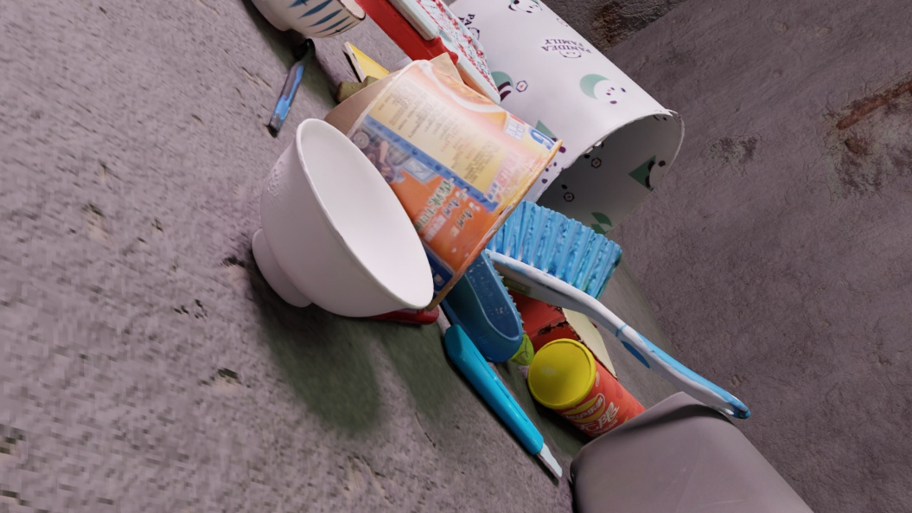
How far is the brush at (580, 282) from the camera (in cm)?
71.4
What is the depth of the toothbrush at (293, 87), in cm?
61.0
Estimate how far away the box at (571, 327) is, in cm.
91.2
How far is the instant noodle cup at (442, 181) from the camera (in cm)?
55.1
